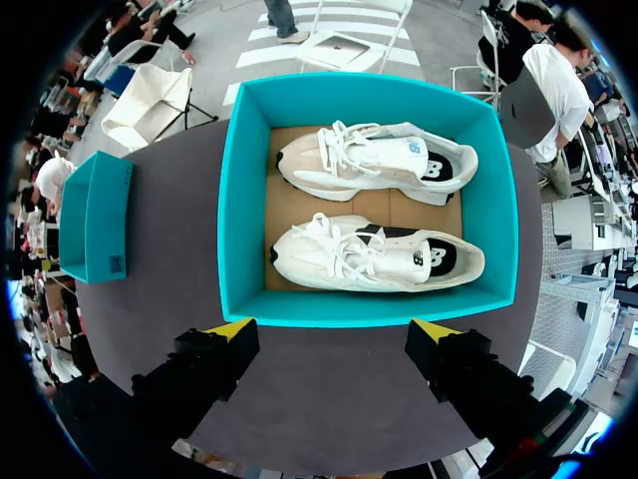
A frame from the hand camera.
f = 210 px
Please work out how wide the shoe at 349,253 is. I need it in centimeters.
around 8.2 cm

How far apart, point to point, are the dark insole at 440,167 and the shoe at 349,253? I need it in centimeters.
around 20.3 cm

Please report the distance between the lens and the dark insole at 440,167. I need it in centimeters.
around 28.5 cm

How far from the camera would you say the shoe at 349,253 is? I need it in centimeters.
around 25.3 cm

